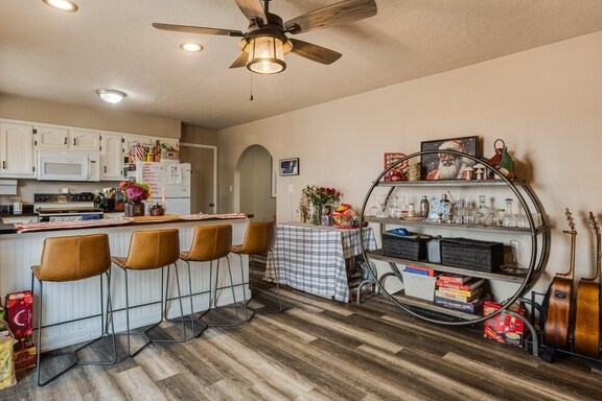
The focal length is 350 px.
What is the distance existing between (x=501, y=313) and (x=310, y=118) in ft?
10.7

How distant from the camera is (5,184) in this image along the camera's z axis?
4.39 metres

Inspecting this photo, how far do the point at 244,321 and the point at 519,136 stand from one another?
2948 mm

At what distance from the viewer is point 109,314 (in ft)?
9.20

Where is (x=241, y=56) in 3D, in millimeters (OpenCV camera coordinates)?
(-384, -930, 2241)

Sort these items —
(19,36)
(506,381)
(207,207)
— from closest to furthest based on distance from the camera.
(506,381) → (19,36) → (207,207)

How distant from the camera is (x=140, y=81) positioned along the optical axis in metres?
3.78

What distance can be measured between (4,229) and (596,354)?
404cm

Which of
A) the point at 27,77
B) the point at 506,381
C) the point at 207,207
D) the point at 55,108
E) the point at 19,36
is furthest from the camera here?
the point at 207,207

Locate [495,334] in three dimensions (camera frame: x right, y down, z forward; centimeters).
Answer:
(157, 108, 286)

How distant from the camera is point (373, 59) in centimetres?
318

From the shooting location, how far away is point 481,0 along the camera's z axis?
223 centimetres

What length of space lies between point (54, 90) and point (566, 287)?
215 inches

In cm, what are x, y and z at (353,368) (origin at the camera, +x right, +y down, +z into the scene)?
(36, 114, 238)

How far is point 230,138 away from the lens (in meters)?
6.44

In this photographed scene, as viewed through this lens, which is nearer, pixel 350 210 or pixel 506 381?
pixel 506 381

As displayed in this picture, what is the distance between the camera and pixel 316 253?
157 inches

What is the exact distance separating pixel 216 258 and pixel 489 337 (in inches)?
92.4

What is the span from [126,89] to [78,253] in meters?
2.56

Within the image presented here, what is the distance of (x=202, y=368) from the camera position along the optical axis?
7.69 feet

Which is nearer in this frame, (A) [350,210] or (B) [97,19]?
(B) [97,19]

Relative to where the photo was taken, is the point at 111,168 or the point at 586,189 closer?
the point at 586,189

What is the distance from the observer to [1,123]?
425 centimetres
